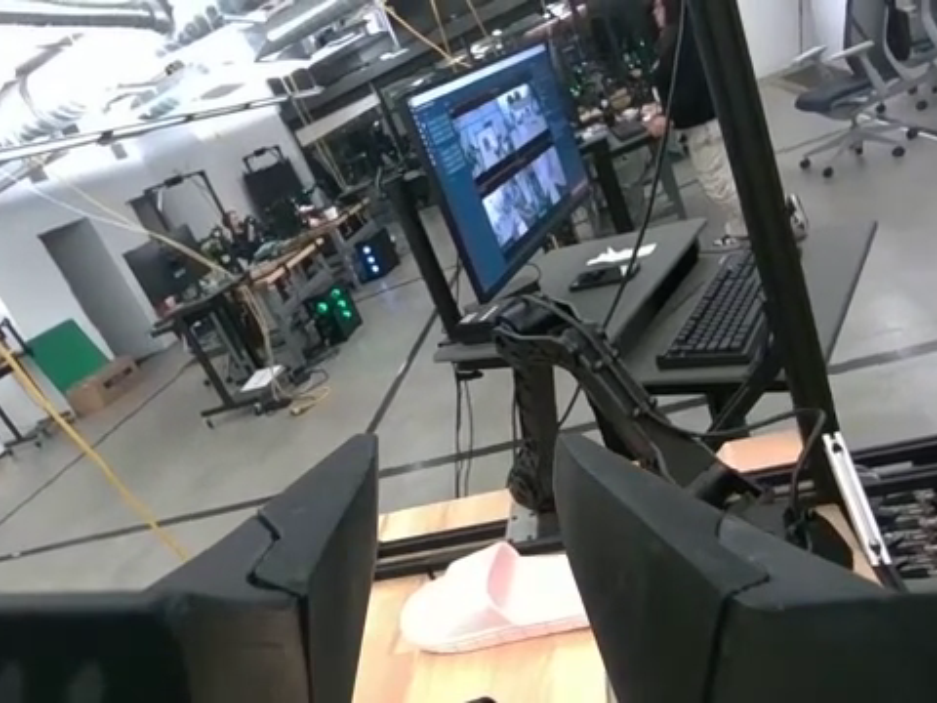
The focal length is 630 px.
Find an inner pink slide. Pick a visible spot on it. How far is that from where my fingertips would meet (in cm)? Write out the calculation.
Where the fingertips would meet: at (473, 467), depth ~ 11.0 cm
Inner pink slide: at (502, 598), depth ~ 63.6 cm
Ahead = object depth - fingertip depth = 63.6 - 11.0 = 52.6 cm
Right of the fingertips ~ 7.8 cm
Down from the fingertips ~ 22.5 cm
Straight-line distance = sqrt(ahead**2 + right**2 + down**2) = sqrt(52.6**2 + 7.8**2 + 22.5**2) = 57.7 cm
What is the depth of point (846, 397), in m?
2.226
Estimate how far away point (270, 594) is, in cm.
5.7
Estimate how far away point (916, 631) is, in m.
0.040
